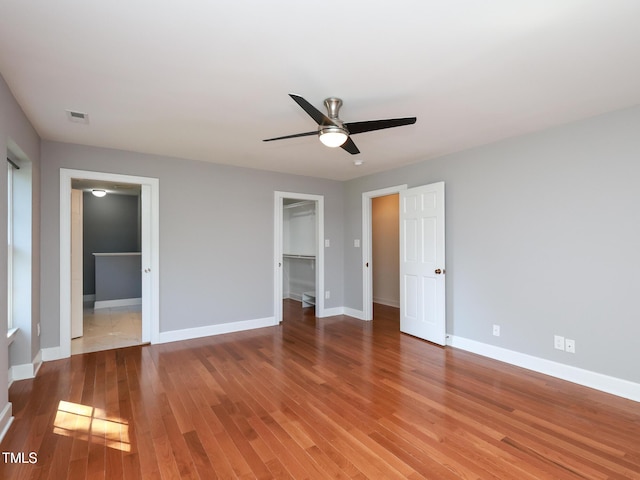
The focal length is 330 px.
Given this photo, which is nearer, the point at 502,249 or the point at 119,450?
the point at 119,450

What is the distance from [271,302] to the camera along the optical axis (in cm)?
505

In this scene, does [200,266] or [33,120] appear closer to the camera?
[33,120]

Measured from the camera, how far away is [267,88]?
239 cm

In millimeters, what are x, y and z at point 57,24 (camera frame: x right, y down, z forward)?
(-1352, -1110, 1719)

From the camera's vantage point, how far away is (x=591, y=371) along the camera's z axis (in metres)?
2.91

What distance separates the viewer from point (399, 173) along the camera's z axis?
4816mm

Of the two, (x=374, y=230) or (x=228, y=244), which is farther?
(x=374, y=230)

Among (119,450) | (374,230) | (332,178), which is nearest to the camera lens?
(119,450)

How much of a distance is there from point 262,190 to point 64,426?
11.5ft

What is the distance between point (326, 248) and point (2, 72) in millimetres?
4319

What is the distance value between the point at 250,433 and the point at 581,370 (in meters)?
2.89

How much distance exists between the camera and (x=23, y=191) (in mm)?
3086

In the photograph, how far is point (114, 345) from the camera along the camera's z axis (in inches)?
161

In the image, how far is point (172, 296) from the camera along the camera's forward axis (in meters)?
4.29

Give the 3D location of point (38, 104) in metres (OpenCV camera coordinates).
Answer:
(-2.26, -1.09, 2.68)

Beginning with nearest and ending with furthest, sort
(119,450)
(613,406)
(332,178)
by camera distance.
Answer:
(119,450), (613,406), (332,178)

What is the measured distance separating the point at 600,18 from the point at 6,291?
12.7ft

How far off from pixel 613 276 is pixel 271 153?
3.58 meters

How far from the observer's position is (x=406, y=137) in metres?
3.48

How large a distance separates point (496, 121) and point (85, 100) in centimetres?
347

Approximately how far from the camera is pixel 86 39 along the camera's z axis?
1.84m

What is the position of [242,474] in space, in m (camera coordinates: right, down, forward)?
(-0.42, 1.28, 1.81)
